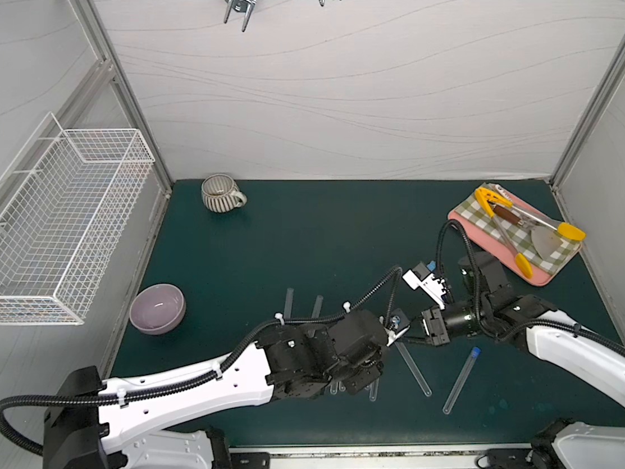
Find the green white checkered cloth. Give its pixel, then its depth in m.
(535, 240), 1.076 m
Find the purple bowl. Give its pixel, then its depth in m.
(159, 309), 0.938 m
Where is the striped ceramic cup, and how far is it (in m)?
(221, 195), 1.106 m
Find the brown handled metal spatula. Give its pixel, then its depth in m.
(546, 241), 1.089 m
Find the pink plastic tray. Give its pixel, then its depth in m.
(528, 204), 1.172 m
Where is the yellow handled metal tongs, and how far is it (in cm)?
(490, 200), 116.4 cm
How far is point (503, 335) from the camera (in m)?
0.621
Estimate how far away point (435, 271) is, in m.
0.738
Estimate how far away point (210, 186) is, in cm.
117.1
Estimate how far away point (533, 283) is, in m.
1.005
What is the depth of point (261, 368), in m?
0.489
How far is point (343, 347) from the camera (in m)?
0.535
